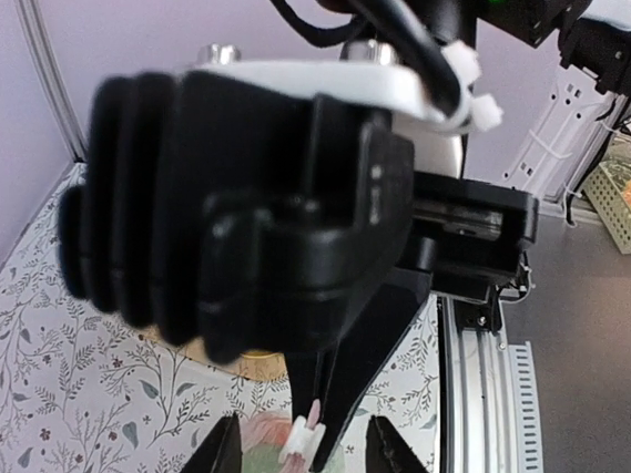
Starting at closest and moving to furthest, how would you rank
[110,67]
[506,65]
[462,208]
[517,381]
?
[462,208] → [517,381] → [506,65] → [110,67]

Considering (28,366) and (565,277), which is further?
(565,277)

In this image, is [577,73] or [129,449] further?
[129,449]

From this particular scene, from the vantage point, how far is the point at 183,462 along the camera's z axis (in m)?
0.35

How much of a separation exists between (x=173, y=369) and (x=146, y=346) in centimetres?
5.0

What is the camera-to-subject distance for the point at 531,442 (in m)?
0.38

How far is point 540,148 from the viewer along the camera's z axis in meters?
0.35

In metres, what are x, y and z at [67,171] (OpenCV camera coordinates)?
(-0.508, -0.136, 0.654)

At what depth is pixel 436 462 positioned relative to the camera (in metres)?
0.37

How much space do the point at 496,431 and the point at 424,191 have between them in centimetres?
43.2

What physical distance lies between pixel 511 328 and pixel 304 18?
542 mm

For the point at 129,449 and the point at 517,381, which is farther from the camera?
the point at 517,381

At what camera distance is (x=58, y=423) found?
35.6 centimetres

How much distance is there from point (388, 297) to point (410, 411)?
1.243 ft

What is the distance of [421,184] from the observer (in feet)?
0.33

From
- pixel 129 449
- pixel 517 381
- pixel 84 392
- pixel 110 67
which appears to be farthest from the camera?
pixel 110 67

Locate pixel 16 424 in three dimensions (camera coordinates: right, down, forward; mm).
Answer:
(-389, 246, 342)

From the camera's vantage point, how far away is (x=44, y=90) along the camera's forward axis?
56.1 centimetres

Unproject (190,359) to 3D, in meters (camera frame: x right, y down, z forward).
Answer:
(-0.155, 0.153, 0.436)

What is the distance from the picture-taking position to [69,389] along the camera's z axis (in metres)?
0.39

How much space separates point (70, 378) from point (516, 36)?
1.833ft

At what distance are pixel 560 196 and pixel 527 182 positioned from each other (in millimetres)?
384

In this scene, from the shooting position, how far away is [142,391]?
40.2 cm
